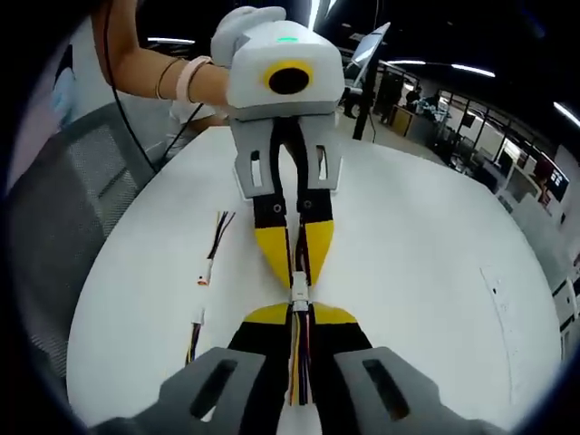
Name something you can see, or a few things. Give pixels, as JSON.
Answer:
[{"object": "grey chair", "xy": [72, 199]}]

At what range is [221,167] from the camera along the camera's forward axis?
30.3 centimetres

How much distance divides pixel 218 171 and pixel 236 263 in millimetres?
182

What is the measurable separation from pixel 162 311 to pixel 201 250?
0.077 m

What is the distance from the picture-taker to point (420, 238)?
236 millimetres

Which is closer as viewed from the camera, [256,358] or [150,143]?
[256,358]

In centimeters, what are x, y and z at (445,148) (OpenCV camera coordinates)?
(343.3, -166.3, 318.7)

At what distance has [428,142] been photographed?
11.784 ft

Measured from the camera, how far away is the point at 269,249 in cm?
12.8

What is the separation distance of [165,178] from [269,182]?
250 mm

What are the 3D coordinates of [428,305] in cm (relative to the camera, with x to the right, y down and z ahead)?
(14.5, 9.4, 15.9)

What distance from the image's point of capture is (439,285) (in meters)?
0.178

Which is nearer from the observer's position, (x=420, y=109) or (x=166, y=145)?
(x=166, y=145)

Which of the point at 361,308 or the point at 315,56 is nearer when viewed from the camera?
the point at 315,56

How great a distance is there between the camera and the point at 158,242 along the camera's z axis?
0.176 meters

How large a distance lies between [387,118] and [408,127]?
2.409ft

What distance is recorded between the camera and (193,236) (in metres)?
0.191

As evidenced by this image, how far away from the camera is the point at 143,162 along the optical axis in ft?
0.820
